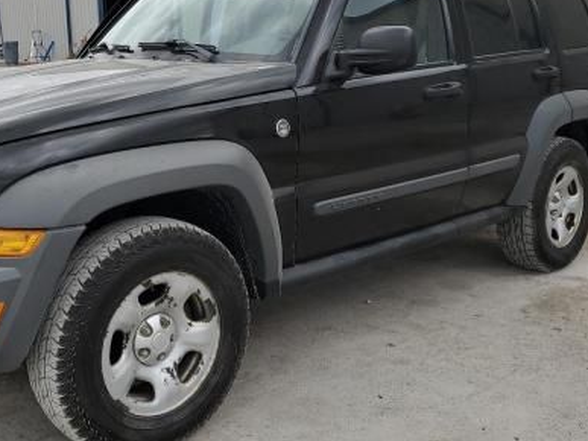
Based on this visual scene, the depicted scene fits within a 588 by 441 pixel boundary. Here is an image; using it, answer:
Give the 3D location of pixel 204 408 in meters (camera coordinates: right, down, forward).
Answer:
(-0.31, 0.65, 2.81)

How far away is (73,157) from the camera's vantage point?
95.3 inches

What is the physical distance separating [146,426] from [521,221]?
246cm

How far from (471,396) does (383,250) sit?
2.31 feet

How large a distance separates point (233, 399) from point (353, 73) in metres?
1.35

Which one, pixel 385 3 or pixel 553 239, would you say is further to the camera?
pixel 553 239

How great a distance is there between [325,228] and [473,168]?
97 centimetres

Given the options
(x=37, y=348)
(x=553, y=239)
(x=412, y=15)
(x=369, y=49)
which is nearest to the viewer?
(x=37, y=348)

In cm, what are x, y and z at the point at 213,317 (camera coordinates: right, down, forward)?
(-28, 33, 278)

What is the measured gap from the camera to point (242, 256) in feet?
9.92

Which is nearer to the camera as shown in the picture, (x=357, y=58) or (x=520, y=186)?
(x=357, y=58)

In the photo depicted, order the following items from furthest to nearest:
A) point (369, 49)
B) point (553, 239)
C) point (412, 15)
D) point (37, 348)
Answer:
point (553, 239) → point (412, 15) → point (369, 49) → point (37, 348)

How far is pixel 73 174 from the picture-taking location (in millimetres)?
2392

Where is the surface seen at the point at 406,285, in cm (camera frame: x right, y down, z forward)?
(60, 34, 435)

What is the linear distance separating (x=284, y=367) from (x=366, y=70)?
1262mm

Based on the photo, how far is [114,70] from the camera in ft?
10.2

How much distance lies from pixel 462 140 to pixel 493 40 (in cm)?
57

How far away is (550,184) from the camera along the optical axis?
4.30 meters

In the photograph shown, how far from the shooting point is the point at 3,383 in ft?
10.5

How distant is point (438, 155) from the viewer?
3.62 meters

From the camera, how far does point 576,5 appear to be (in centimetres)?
457

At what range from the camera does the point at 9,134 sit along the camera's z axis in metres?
2.34
